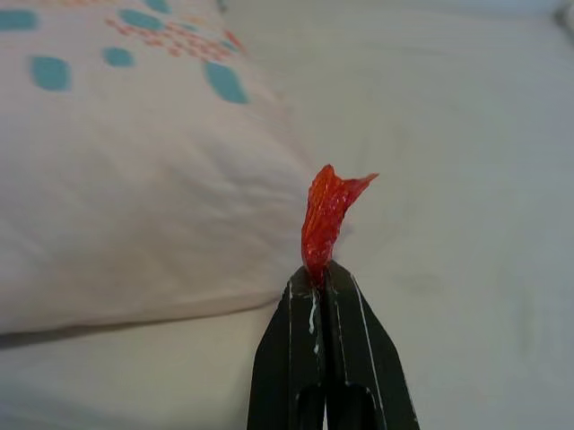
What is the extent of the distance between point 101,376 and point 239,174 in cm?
14.8

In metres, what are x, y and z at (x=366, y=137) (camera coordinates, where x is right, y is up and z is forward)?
(0.089, 0.089, 0.420)

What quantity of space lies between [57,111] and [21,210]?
0.057 metres

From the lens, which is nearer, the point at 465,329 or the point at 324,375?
the point at 324,375

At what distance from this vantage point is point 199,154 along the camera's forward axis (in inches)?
8.44

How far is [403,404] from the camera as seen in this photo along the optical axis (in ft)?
0.207

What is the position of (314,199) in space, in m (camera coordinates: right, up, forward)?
(0.007, 0.004, 0.103)

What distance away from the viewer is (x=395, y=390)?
2.56 inches

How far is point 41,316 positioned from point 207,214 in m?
0.113

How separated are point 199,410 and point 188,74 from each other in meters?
0.206

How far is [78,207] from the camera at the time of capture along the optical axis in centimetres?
19.8

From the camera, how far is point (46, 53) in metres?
0.217

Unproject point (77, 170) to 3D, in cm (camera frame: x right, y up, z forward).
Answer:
(-11.5, 2.4, 19.7)

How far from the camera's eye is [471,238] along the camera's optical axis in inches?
12.32

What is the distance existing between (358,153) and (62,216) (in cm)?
29.2

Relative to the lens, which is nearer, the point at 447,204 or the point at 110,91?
the point at 110,91

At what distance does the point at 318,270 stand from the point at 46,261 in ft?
0.576

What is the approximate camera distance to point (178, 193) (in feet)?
0.697

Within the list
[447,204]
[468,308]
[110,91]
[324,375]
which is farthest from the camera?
[447,204]

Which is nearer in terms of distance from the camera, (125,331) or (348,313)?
(348,313)

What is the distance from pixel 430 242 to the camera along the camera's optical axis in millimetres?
306

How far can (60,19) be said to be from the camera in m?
0.241

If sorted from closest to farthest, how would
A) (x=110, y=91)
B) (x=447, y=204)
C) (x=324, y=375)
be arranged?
(x=324, y=375) < (x=110, y=91) < (x=447, y=204)
